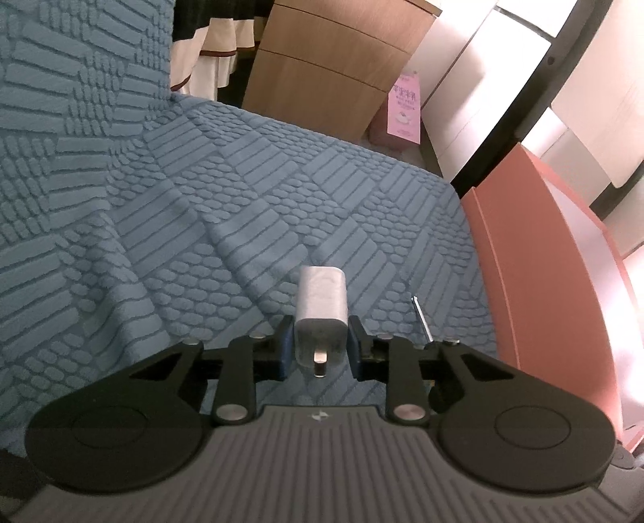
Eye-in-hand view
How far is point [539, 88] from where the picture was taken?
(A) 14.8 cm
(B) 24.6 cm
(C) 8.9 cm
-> (B) 24.6 cm
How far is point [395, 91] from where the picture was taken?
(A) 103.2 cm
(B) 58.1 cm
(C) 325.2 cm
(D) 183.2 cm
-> (A) 103.2 cm
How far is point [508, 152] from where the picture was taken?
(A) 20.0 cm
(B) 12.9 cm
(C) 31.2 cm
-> (C) 31.2 cm
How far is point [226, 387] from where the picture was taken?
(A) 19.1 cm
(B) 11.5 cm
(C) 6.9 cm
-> (C) 6.9 cm
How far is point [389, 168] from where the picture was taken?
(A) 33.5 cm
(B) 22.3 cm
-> (A) 33.5 cm
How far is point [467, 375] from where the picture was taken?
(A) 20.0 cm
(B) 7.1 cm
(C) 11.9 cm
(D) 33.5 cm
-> (B) 7.1 cm
